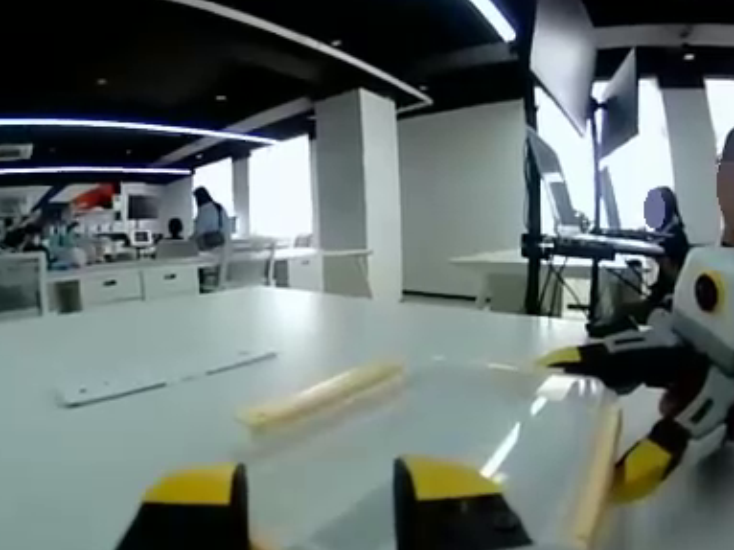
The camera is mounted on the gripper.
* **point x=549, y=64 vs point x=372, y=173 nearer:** point x=549, y=64
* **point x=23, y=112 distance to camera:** 3.1 metres
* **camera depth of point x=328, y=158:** 4.6 metres
